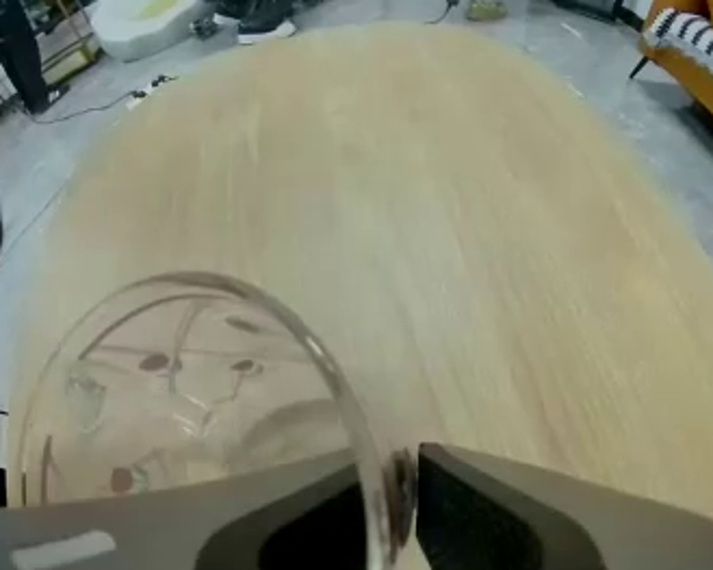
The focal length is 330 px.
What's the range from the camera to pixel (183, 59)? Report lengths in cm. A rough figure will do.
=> Roughly 144 cm.
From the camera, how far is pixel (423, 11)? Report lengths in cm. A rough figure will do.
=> I'd estimate 137 cm.
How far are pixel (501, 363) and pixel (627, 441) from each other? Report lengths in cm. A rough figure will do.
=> It comes to 7 cm.
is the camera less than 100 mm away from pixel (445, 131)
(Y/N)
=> N
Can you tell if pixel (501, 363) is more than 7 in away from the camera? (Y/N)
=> N
